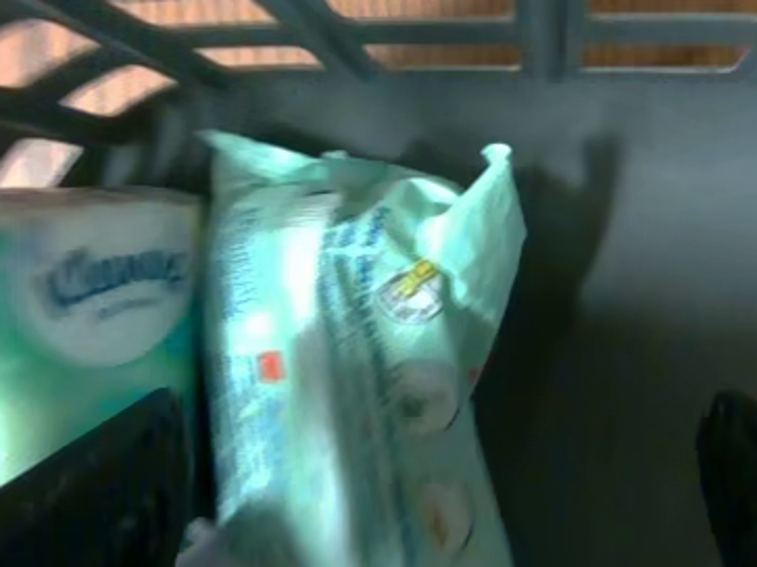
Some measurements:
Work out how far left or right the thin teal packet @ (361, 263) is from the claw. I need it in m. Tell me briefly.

Approximately 0.010 m to the left.

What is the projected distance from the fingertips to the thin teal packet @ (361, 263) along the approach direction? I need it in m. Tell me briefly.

0.016 m forward.

